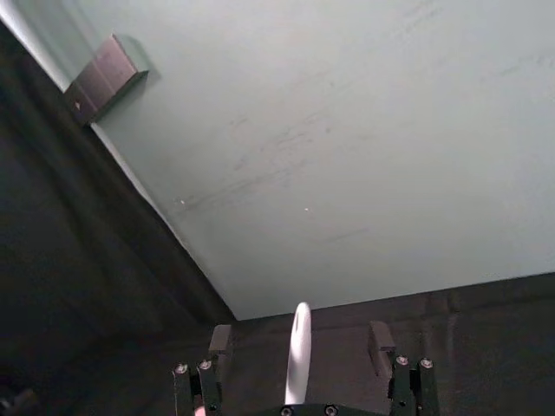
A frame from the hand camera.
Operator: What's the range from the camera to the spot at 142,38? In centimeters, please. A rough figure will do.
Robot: The camera is 73 centimeters from the spot at 142,38.
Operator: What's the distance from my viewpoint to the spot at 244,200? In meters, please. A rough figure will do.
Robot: I'd say 0.84 meters.
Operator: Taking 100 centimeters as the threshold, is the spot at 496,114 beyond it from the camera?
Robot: No
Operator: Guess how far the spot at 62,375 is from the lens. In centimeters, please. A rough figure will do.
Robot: 78 centimeters, roughly.
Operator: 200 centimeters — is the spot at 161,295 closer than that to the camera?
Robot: Yes
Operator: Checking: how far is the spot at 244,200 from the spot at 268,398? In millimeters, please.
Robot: Best guess: 510 millimeters.
